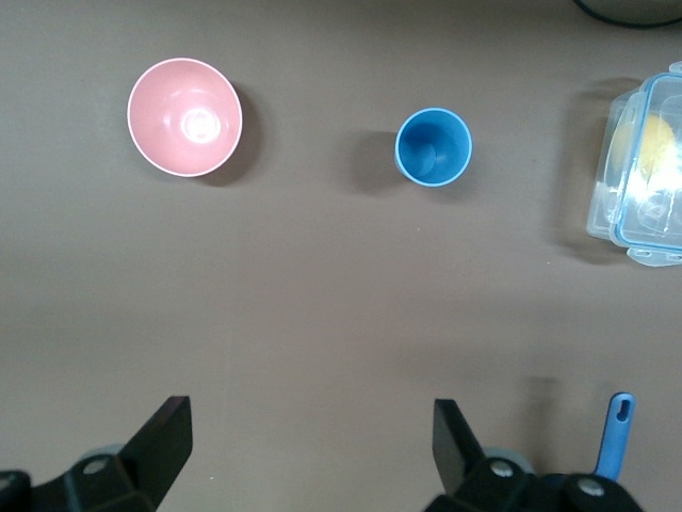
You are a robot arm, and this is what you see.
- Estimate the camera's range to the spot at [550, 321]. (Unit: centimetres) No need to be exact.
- I'd estimate 58cm.
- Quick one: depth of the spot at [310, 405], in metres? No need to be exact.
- Its depth is about 0.60m.
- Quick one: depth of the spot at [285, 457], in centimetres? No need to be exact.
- Looks like 61cm.
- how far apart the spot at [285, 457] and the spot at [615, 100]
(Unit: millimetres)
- approx 673mm
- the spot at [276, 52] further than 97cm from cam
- nope
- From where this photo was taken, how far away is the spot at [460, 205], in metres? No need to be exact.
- Depth: 0.56m.
